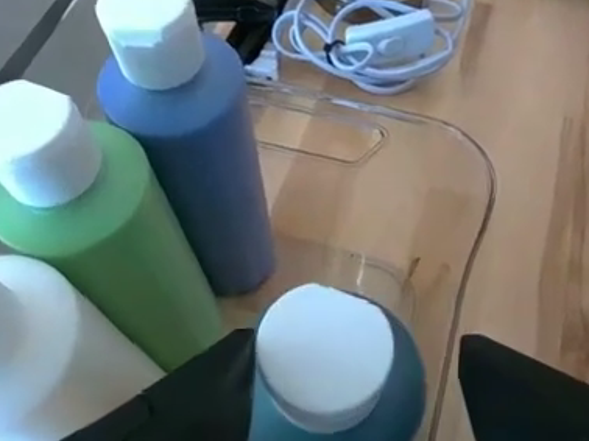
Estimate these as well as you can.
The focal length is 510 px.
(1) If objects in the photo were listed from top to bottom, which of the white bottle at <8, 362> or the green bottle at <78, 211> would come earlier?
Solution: The green bottle
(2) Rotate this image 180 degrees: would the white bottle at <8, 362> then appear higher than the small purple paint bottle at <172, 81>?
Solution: Yes
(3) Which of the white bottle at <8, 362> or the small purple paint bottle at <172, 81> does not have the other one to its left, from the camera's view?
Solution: The white bottle
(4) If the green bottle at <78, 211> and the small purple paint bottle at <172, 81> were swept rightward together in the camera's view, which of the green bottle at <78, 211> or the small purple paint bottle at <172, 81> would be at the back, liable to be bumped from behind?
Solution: The green bottle
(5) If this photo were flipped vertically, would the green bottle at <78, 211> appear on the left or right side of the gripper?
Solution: Left
